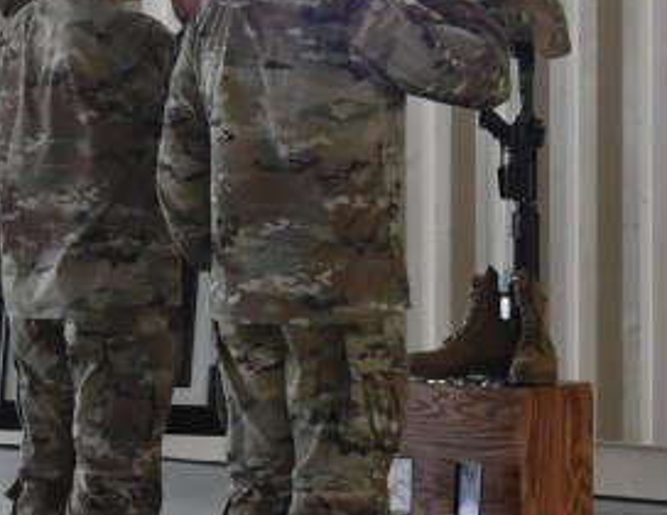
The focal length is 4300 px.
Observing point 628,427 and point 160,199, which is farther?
point 628,427

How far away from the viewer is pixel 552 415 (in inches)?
377

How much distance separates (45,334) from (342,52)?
3.22ft

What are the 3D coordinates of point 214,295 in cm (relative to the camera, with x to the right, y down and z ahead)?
(-22, 7, 814)

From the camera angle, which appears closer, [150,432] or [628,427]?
[150,432]

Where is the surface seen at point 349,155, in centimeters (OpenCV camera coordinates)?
(3, -19, 801)

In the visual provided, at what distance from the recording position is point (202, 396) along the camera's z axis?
37.3ft

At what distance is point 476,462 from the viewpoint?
9.63 meters

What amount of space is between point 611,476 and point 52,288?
5571 millimetres

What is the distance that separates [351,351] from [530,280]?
1.78m

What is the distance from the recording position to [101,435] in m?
8.44

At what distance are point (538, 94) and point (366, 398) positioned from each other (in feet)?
19.6

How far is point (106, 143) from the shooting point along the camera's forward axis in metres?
8.49

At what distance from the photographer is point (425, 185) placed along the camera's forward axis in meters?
14.4

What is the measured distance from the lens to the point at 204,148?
822cm

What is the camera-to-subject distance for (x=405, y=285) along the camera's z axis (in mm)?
8177

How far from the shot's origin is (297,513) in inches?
313

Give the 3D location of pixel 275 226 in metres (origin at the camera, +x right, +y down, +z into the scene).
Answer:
(-0.11, -0.06, 7.99)

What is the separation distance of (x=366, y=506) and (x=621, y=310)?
589cm

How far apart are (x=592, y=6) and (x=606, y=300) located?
946mm
